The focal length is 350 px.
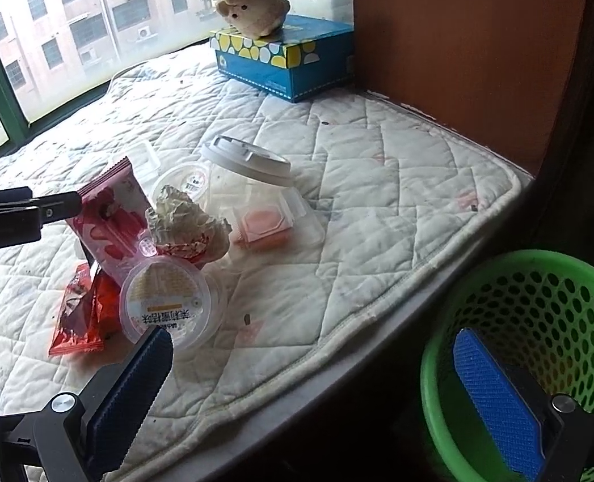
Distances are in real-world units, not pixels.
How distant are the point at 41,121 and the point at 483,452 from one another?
1.008 meters

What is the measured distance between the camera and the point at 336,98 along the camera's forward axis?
1.527ft

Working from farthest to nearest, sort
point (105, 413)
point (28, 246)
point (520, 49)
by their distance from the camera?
point (28, 246), point (520, 49), point (105, 413)

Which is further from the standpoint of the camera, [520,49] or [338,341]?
[520,49]

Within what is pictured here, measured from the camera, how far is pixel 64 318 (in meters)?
0.247

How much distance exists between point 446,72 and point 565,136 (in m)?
0.159

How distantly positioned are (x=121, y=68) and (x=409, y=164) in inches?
27.43

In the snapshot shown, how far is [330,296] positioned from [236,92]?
1.320 ft

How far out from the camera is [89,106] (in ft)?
1.997

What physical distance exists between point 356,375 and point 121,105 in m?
0.618

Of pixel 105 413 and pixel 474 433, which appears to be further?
pixel 474 433

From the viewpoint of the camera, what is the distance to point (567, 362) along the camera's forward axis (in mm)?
335

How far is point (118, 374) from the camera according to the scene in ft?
0.268

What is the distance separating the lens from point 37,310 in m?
0.283

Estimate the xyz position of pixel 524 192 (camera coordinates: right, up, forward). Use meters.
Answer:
(0.244, 0.051, 0.316)

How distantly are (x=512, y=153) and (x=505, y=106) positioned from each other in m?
0.056

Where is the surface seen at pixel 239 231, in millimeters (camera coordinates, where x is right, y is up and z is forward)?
(-53, 9, 317)

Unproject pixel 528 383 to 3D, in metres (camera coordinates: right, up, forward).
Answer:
(0.060, -0.038, 0.071)

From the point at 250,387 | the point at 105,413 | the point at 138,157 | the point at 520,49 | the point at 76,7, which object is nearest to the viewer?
the point at 105,413

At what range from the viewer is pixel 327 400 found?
0.225 m

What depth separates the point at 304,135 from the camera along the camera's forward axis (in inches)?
16.17

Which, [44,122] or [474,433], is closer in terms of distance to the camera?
[474,433]

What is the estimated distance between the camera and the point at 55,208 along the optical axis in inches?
7.75
